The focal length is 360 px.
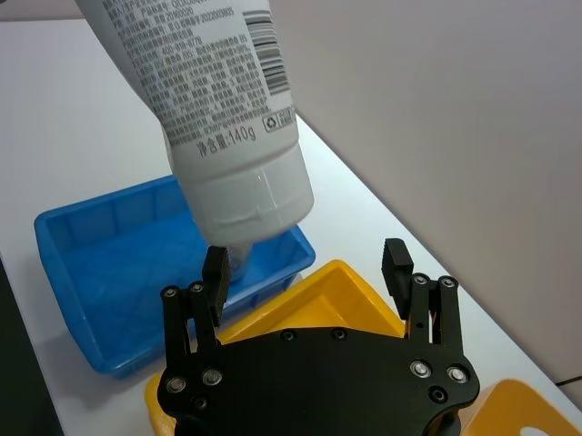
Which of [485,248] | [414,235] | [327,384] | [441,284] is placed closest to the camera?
[327,384]

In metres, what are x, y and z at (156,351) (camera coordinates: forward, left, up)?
(0.315, 0.121, -0.120)

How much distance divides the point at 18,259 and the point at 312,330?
0.406 meters

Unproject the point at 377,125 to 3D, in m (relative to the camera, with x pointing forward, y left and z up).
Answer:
(0.524, -0.125, 0.135)

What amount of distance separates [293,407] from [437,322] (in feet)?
0.235

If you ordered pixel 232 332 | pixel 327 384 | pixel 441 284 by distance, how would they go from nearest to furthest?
pixel 327 384 < pixel 441 284 < pixel 232 332

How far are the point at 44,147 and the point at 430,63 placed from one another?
0.515 meters

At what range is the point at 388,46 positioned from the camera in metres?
0.456

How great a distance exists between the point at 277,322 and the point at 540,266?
12.19 inches

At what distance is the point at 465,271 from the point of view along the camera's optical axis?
49.7cm

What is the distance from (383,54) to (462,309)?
354mm

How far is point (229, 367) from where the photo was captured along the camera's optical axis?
4.38 inches

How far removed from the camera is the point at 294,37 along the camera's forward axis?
58.5cm

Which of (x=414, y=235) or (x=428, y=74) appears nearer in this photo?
(x=428, y=74)

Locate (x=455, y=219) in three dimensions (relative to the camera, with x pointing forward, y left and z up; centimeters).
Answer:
(47.7, -21.8, -0.3)

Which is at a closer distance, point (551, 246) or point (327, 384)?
point (327, 384)

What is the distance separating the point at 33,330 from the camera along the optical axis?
349mm

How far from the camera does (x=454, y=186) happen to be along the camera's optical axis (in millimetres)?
460

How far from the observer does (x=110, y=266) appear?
40.4 cm

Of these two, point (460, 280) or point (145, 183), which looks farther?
point (460, 280)

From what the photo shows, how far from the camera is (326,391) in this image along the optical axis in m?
0.103

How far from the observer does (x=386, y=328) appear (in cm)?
37.1

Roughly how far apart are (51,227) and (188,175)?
1.088 ft
